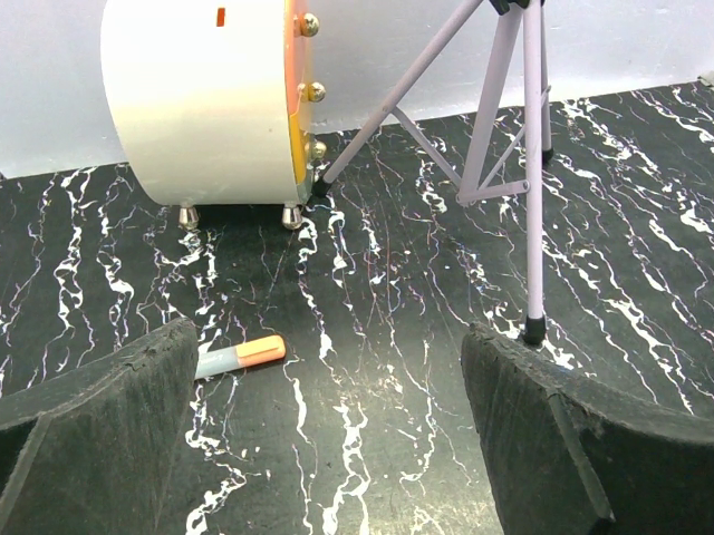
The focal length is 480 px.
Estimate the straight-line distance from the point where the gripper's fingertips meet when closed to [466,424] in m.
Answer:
0.324

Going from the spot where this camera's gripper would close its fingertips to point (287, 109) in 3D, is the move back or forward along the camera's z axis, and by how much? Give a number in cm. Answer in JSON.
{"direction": "forward", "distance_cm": 28.0}

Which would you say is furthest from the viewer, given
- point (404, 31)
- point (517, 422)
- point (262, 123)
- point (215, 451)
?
point (404, 31)

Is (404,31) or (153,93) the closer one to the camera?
(153,93)

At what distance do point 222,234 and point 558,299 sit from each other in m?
0.387

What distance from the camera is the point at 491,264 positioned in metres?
0.554

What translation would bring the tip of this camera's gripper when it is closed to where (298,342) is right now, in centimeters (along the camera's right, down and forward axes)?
(-5.0, 5.6, 33.1)

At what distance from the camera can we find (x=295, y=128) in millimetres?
448

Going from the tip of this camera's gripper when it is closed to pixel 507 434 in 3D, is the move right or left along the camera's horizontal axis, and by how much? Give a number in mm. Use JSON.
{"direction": "right", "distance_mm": 43}

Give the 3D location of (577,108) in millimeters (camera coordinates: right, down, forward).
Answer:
(343, -248, 765)

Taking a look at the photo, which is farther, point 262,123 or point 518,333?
point 518,333

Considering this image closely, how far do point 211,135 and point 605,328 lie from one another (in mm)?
434

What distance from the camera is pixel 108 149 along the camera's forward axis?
65.3 centimetres

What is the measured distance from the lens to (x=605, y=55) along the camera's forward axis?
76.6cm

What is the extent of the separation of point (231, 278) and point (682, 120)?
0.710 metres

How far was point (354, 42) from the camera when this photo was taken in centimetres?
65.5

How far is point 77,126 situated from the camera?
2.057 ft

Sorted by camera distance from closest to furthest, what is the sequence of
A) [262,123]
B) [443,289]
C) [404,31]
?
[262,123] → [443,289] → [404,31]

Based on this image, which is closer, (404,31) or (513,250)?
(513,250)

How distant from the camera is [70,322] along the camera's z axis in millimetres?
488

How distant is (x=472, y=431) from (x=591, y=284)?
229 millimetres

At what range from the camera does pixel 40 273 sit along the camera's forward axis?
1.738ft

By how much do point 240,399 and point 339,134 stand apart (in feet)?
1.415

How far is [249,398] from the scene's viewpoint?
44.0cm

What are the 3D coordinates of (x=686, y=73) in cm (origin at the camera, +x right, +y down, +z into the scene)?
(55.2, -32.6, 82.7)

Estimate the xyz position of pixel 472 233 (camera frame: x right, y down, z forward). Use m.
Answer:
(0.138, -0.041, 0.585)

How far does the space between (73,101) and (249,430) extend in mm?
485
